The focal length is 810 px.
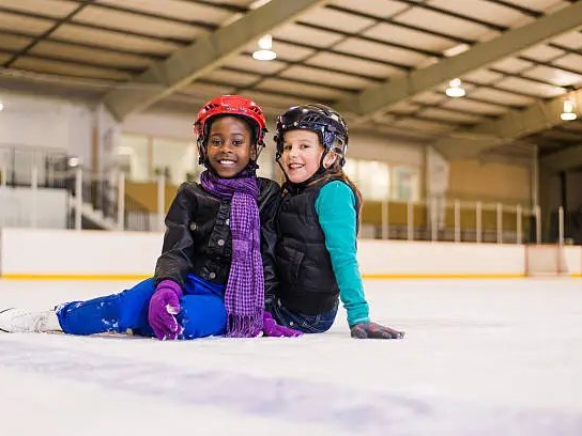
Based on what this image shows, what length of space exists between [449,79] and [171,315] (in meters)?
16.9

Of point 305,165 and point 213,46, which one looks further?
point 213,46

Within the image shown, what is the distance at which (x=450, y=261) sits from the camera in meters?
17.0

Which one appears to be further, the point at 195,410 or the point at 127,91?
the point at 127,91

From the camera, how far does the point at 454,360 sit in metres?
2.59

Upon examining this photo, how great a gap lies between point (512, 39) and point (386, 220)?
16.4 feet

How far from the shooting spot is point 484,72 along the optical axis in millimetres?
20637

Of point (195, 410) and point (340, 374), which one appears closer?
point (195, 410)

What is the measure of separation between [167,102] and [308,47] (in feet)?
12.1

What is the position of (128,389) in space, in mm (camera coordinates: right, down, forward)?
(-429, 454, 2155)

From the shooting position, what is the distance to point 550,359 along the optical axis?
2622 mm

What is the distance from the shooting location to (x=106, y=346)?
2.96 meters

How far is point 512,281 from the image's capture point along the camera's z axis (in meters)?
13.9

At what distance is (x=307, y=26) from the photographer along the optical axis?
55.6 ft

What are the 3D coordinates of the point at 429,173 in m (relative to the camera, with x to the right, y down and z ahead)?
(3.05, -0.98, 17.89)

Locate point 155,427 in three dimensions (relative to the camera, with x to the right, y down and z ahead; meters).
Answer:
(-0.28, 0.44, 1.70)

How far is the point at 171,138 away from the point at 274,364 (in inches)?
541

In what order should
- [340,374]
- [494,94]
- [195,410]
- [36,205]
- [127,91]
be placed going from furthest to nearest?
1. [494,94]
2. [127,91]
3. [36,205]
4. [340,374]
5. [195,410]

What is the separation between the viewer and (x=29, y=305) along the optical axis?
6138 mm

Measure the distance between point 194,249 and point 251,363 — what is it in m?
1.07

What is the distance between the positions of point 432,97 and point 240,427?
21.3 meters

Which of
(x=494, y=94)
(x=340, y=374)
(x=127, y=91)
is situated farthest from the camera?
(x=494, y=94)

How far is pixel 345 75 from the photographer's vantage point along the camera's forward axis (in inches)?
799
